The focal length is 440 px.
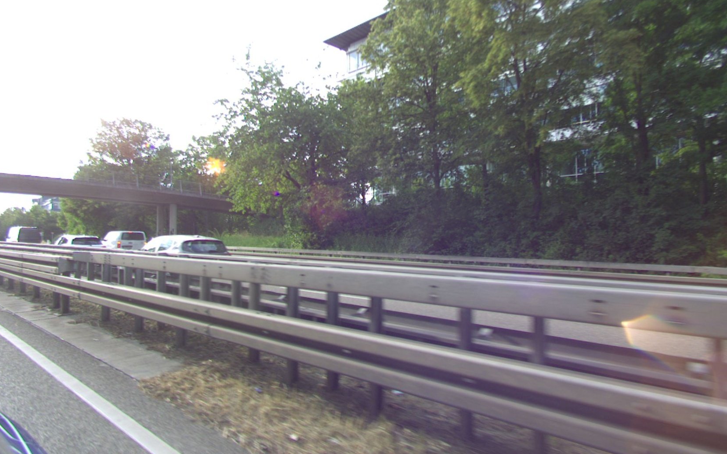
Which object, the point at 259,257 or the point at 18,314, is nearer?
the point at 259,257

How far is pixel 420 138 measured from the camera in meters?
17.8

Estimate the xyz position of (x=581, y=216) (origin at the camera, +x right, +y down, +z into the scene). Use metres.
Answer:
(7.26, -0.34, 14.50)

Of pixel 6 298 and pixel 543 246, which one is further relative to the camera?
pixel 543 246

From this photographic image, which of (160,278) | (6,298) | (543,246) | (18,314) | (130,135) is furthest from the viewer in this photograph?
(130,135)

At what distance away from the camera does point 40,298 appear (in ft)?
32.9

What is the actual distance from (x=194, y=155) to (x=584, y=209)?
44.6 m

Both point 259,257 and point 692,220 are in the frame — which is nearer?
point 259,257

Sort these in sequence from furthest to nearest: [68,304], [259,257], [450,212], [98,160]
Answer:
[98,160], [450,212], [68,304], [259,257]

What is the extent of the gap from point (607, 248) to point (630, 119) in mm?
4168

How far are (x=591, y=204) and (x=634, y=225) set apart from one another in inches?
64.1

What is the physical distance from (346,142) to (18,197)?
29.6m

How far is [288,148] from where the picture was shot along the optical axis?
65.4 ft

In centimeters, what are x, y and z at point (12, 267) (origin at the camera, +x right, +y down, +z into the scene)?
(-811, 92, 1025)

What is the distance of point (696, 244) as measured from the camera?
1326 centimetres

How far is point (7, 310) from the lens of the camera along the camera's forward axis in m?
8.66

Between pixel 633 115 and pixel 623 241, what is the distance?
3941 mm

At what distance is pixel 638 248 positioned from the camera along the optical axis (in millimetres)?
13791

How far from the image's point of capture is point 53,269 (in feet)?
26.1

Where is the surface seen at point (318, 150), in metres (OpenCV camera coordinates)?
(-2.13, -3.54, 20.83)

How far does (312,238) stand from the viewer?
25504mm

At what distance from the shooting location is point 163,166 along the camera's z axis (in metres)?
49.4

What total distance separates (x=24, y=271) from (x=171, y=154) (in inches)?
1832
